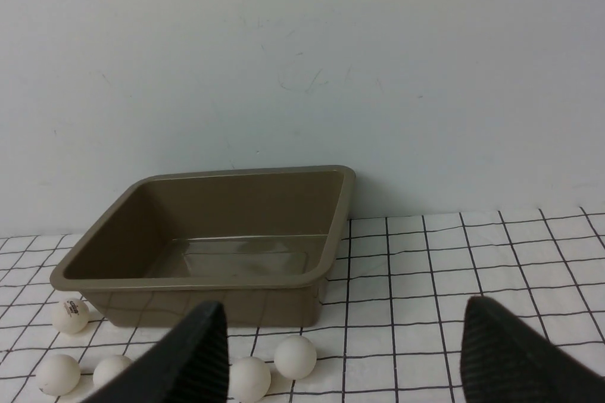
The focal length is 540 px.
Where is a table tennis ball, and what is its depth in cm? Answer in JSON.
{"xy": [296, 351], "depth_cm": 50.1}
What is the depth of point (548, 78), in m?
0.601
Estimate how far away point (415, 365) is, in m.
0.509
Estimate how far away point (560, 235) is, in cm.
63.9
